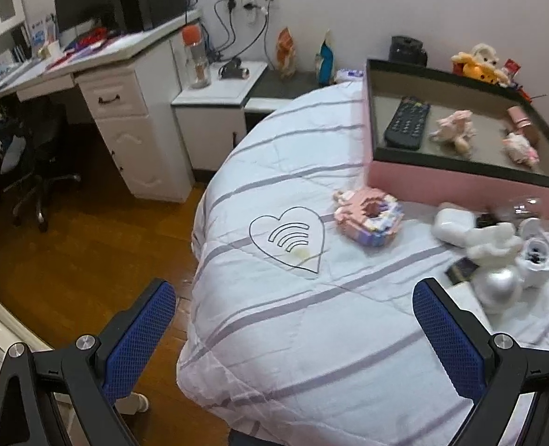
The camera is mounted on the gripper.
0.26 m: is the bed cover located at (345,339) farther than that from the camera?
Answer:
no
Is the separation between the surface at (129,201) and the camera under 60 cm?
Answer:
no
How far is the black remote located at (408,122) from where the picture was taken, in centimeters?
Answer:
That's 30.8 cm.
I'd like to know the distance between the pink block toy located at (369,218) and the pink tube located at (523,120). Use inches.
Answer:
Roughly 12.3 in.
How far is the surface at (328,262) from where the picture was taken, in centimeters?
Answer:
Estimated at 22.5 cm.
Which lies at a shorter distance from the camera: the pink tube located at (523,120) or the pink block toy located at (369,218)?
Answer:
Looks like the pink block toy.
